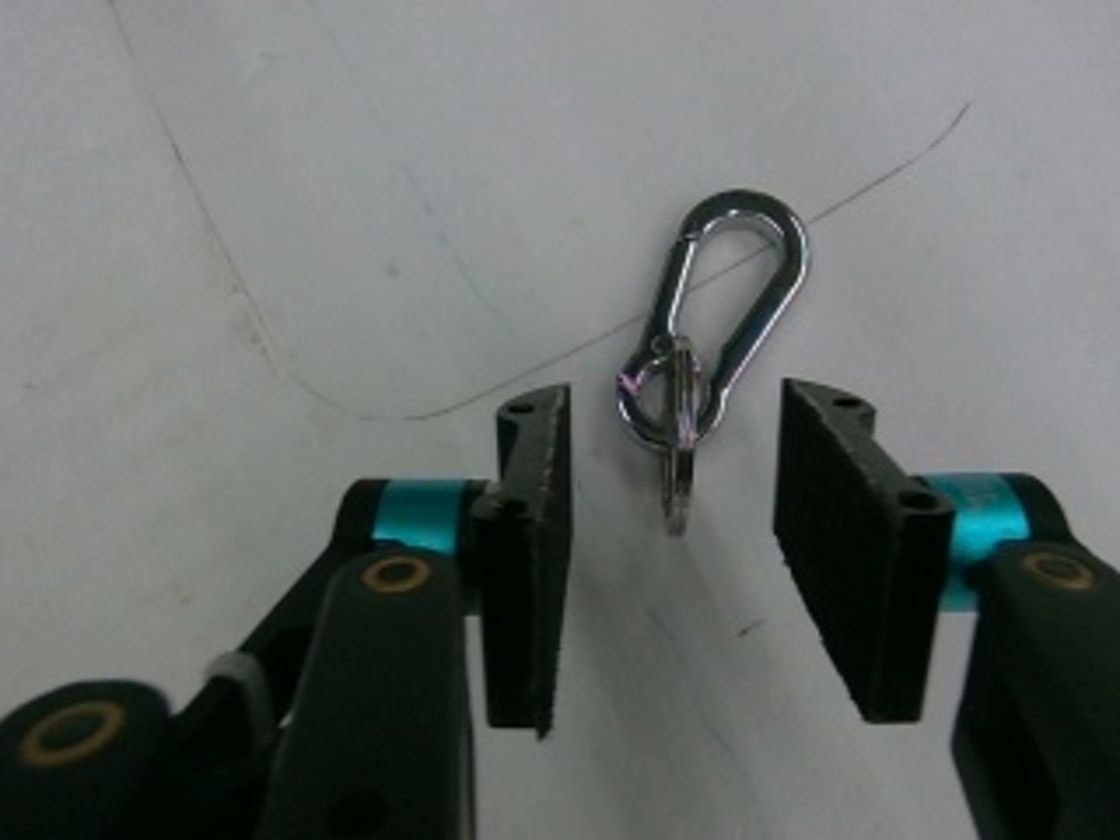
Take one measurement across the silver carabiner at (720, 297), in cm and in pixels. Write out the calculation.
Actual size ≈ 4.8 cm
Edge pixels: (650, 444), (768, 198)
Size in the image = √((768 - 650)² + (444 - 198)²) = 273 px
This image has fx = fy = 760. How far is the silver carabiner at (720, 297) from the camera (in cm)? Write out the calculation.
Distance from the camera = focal length × actual size / size in the image = 760 × 4.8 / 273 = 13.4 cm
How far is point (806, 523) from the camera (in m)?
0.092
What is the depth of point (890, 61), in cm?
14.0
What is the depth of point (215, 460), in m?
0.132
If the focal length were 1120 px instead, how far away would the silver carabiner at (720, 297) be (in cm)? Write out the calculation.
Distance from the camera = focal length × actual size / size in the image = 1120 × 4.8 / 273 = 19.7 cm
